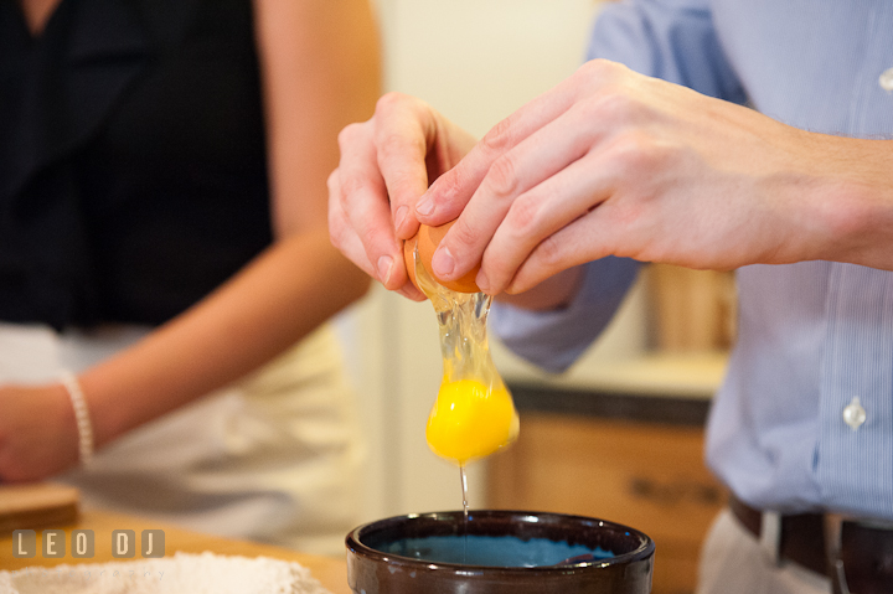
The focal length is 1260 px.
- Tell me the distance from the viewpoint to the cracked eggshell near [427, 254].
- From the viewpoint of this photo, the cracked eggshell near [427, 254] is 55.6 centimetres away.
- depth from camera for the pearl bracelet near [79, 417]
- The depth of the pearl bracelet near [79, 417] is 79.2 centimetres.
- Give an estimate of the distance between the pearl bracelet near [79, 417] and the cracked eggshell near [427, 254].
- The distance from the pearl bracelet near [79, 417] to the cracked eggshell near [427, 254] is 33.7 centimetres.
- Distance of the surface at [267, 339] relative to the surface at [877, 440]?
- From the surface at [877, 440] to the surface at [267, 339] it is 39.6 centimetres.
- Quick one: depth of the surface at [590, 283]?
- The surface at [590, 283] has a depth from the camera of 76.4 centimetres.
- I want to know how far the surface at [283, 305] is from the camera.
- The z-distance from the camera to the surface at [283, 305] is 84.3 centimetres.
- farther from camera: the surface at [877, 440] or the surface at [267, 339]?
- Between the surface at [877, 440] and the surface at [267, 339], the greater distance from the camera belongs to the surface at [267, 339].
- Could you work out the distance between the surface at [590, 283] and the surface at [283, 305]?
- The surface at [283, 305] lies at a distance from the surface at [590, 283] of about 21.2 centimetres.
